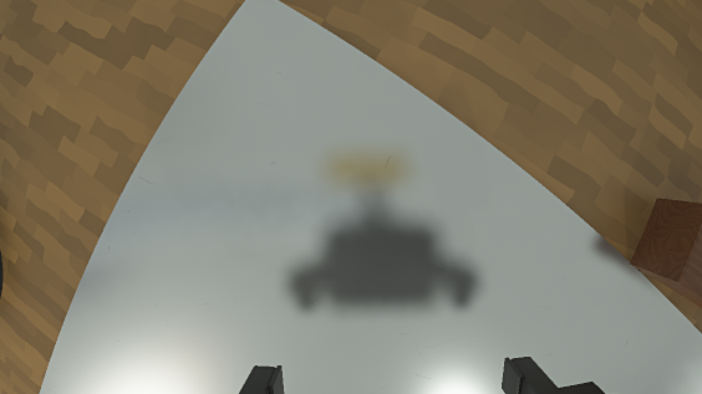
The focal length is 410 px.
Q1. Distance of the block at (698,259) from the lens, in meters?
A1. About 0.124 m

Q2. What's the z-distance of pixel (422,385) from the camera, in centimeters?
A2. About 17.2 cm

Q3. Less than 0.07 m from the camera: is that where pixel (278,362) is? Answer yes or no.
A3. No

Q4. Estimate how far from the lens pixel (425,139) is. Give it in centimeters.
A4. About 16.5 cm

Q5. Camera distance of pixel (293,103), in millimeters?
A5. About 166 mm

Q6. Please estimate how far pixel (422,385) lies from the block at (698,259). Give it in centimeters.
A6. About 13.6 cm

